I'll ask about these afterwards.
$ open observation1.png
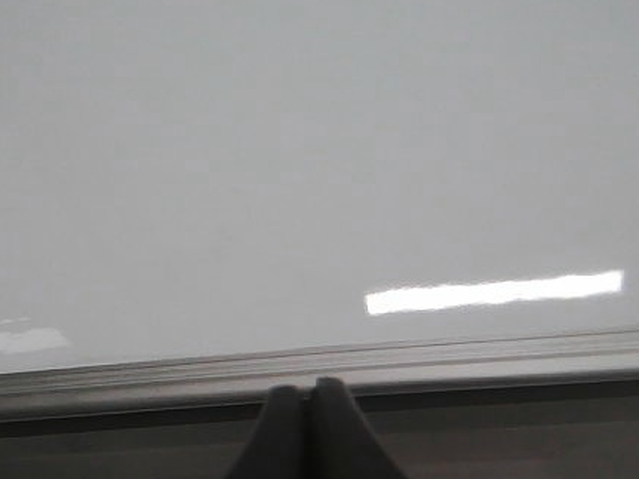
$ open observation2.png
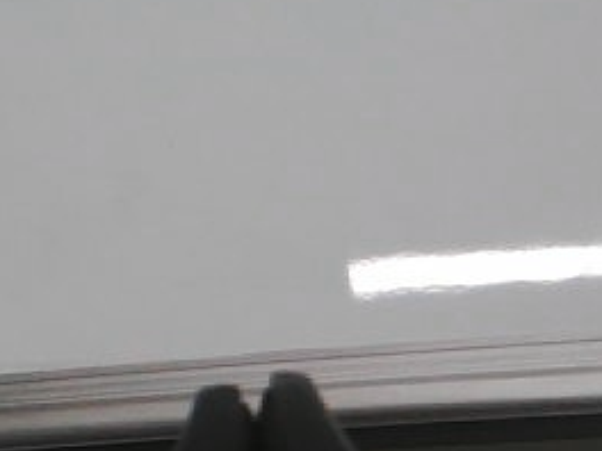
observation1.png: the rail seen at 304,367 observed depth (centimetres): 31.2
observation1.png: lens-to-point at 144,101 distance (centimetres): 34.5
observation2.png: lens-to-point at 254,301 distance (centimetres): 32.0
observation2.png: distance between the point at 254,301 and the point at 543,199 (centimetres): 8.6
